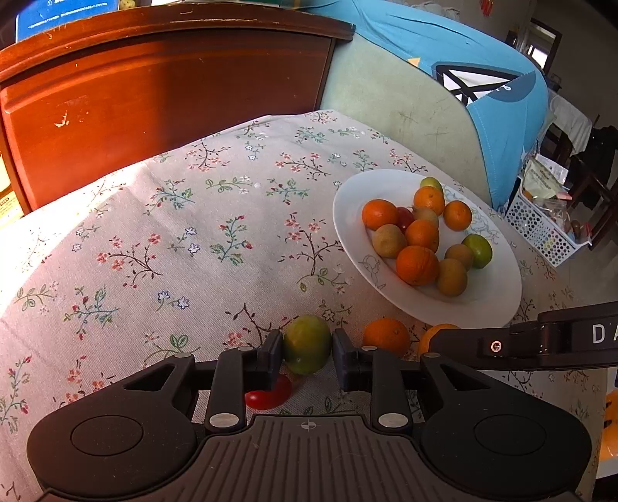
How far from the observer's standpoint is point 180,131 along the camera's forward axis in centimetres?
28.6

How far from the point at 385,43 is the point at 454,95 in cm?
12.6

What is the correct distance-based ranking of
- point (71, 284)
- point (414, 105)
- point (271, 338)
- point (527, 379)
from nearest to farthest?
point (271, 338) → point (71, 284) → point (527, 379) → point (414, 105)

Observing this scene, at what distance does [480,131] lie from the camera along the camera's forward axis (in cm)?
28.6

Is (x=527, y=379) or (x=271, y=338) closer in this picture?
(x=271, y=338)

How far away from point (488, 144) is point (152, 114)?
0.394 metres

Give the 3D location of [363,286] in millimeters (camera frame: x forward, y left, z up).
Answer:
(213, -40, -15)

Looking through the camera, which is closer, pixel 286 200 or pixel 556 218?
pixel 286 200

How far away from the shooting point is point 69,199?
0.673 feet

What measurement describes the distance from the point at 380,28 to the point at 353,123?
161 mm

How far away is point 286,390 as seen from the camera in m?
0.142

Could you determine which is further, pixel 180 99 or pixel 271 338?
pixel 180 99

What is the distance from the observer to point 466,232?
27.8 centimetres

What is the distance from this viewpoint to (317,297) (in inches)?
7.82

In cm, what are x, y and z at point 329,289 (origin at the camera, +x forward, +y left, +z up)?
(20.5, -1.4, -1.6)

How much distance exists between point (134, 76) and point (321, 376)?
1.012ft

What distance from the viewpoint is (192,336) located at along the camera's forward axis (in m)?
0.160

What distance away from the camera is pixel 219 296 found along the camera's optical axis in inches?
7.20

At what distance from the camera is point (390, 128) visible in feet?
1.251

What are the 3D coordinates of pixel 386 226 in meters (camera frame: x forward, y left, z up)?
(0.219, -0.059, 0.032)

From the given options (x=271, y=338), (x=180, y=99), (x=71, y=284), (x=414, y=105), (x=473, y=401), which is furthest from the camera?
(x=414, y=105)

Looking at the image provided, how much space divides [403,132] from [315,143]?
13.7 centimetres

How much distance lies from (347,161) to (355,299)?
0.630 ft
